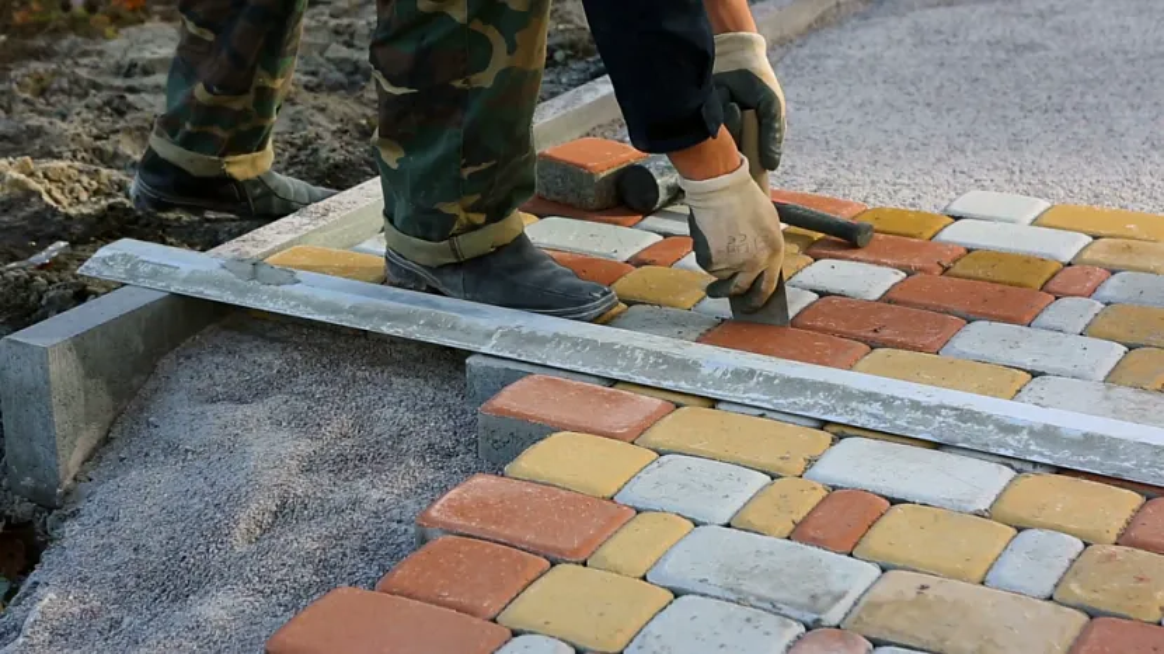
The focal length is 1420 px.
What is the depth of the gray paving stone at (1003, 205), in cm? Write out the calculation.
Edges: (951, 202), (1043, 212)
True size ~ 18.7 cm
Size in pixels = sqrt((1043 - 951)**2 + (212 - 202)**2) = 93 px
Depth = focal length * true size / size in pixels = 1420 * 18.7 / 93 = 285.5 cm
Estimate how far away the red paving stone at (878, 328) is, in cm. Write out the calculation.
Edges: (801, 310), (950, 338)
True size ~ 24.4 cm
Size in pixels = sqrt((950 - 801)**2 + (338 - 310)**2) = 152 px
Depth = focal length * true size / size in pixels = 1420 * 24.4 / 152 = 227.9 cm
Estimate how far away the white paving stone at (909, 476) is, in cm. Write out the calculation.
Edges: (819, 457), (1001, 491)
True size ~ 23.7 cm
Size in pixels = sqrt((1001 - 819)**2 + (491 - 457)**2) = 185 px
Depth = focal length * true size / size in pixels = 1420 * 23.7 / 185 = 181.9 cm
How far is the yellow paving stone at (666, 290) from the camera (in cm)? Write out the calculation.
Edges: (613, 283), (706, 295)
True size ~ 16.1 cm
Size in pixels = sqrt((706 - 613)**2 + (295 - 283)**2) = 94 px
Depth = focal length * true size / size in pixels = 1420 * 16.1 / 94 = 243.2 cm
